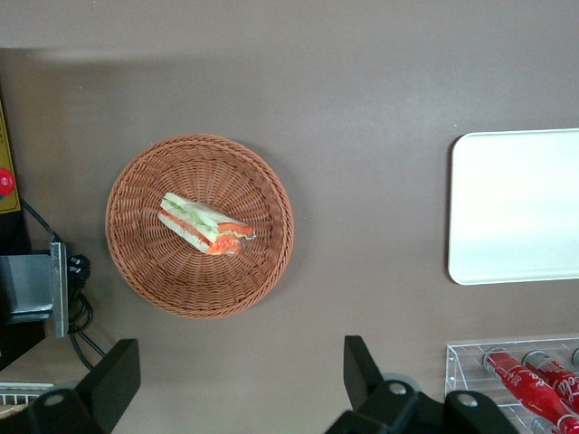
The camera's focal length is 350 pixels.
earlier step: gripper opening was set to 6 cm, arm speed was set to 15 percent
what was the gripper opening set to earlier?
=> 6 cm
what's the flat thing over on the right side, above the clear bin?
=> it's a white rectangular tray or board with rounded corners.
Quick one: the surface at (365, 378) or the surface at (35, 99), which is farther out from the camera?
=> The surface at (35, 99).
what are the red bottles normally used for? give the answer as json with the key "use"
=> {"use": "holding a drink"}
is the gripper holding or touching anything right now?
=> no, the gripper isn't holding or touching anything.
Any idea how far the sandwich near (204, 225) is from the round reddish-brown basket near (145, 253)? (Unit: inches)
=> Around 6.6 in.
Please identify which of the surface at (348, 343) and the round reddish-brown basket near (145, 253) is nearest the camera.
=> The surface at (348, 343).
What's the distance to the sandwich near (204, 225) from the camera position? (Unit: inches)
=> Around 19.2 in.
